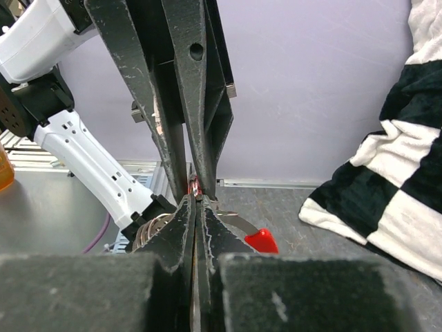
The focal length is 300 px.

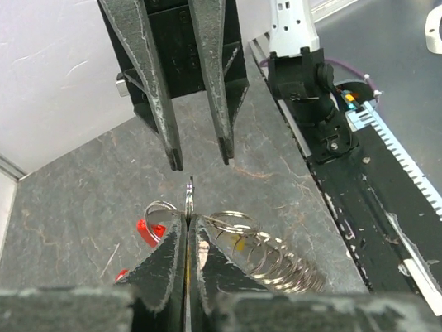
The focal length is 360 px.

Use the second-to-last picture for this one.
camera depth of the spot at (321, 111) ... 703 millimeters.
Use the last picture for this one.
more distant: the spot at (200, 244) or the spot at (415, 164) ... The spot at (415, 164).
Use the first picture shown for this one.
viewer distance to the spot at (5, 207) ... 630 millimeters.
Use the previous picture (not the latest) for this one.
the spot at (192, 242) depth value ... 89 millimeters.
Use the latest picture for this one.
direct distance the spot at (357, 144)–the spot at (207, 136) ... 286 millimeters.
